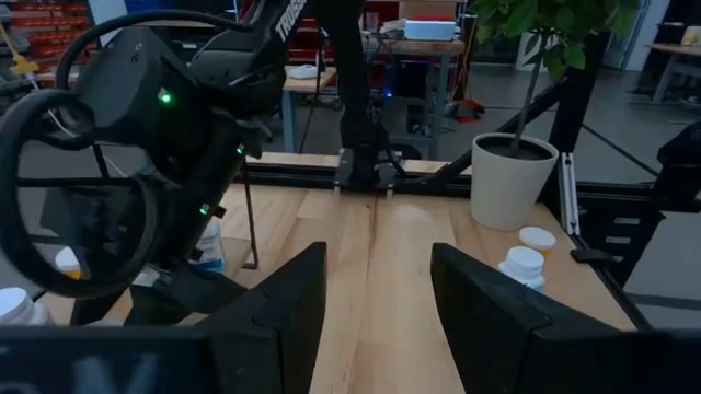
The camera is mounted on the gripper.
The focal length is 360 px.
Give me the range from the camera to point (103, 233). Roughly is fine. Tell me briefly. Looks like 0.22 meters.
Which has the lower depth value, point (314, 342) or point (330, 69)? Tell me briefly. The nearer one is point (314, 342).
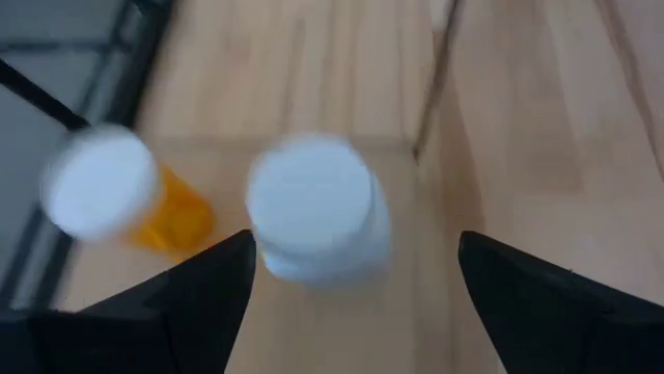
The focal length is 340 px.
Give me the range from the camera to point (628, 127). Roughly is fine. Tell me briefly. Looks like 0.23 meters.
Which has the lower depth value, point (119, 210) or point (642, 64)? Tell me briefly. The nearer one is point (119, 210).
